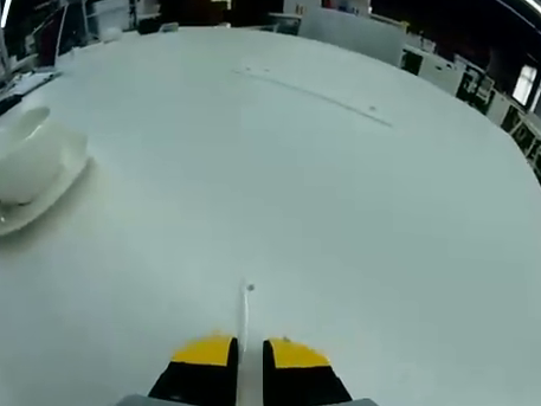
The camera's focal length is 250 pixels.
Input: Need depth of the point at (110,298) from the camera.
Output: 12 centimetres.
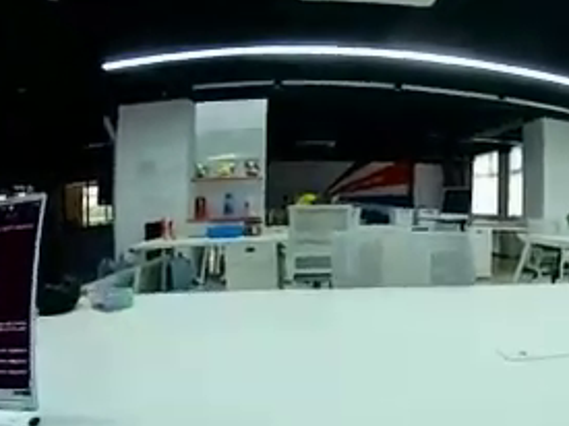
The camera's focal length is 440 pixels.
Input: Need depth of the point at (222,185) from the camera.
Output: 416 centimetres.
